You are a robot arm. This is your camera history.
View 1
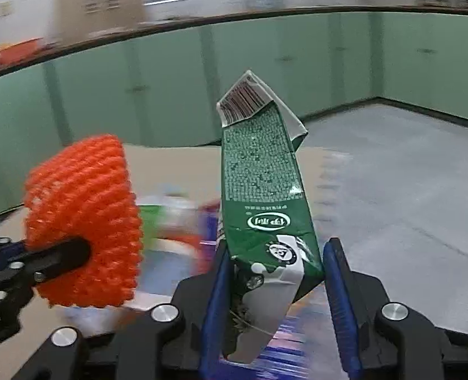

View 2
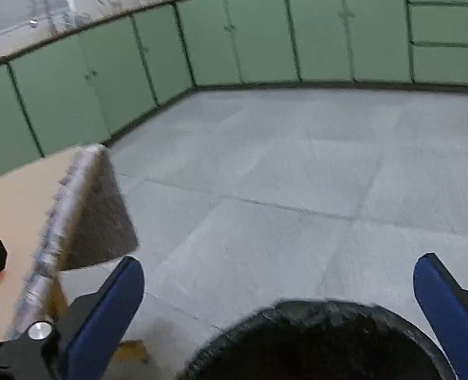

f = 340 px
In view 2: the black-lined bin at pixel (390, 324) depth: 38 cm
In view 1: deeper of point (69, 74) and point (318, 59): point (318, 59)
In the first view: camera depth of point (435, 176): 143 cm
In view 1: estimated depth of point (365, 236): 116 cm
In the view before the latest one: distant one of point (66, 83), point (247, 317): point (66, 83)
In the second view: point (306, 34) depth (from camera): 192 cm
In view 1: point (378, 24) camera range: 222 cm
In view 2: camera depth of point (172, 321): 85 cm
